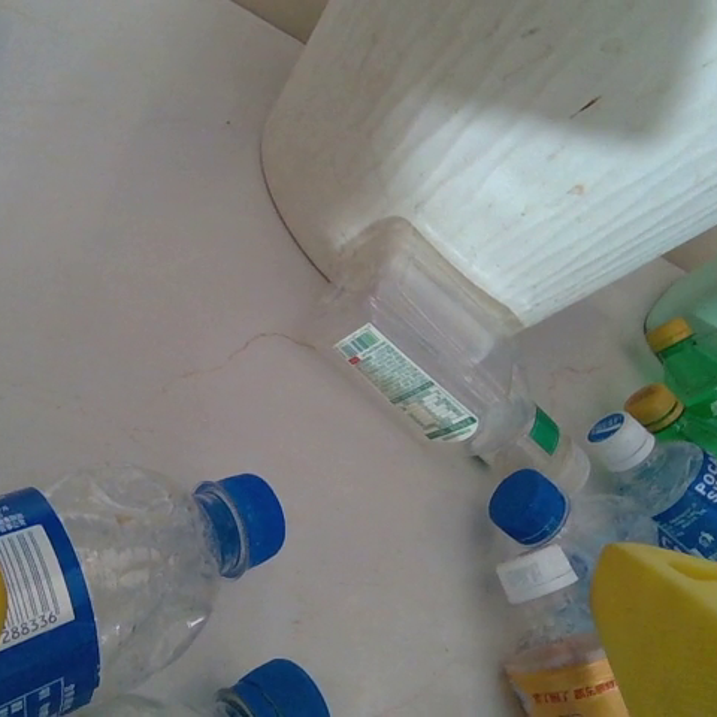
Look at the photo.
I need the width of the blue cap at 529,507. In millimetres, please. Just about 32 mm.
How far is the blue cap at 529,507 away from the blue-capped bottle at 114,556 in millimetres? Around 197 mm.
Tell me the distance between the camera and the blue-capped bottle at 114,556. In millimetres, please. 143 mm from the camera.
Depth of the blue cap at 529,507 from the viewer in millimetres? Somewhere near 266 mm.
